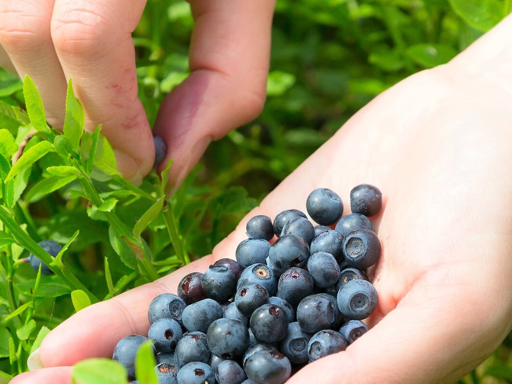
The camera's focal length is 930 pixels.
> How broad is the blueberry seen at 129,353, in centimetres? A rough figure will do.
about 1 cm
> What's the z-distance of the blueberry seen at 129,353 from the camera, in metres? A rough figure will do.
about 0.23 m
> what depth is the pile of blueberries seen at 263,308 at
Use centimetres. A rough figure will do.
about 24 cm
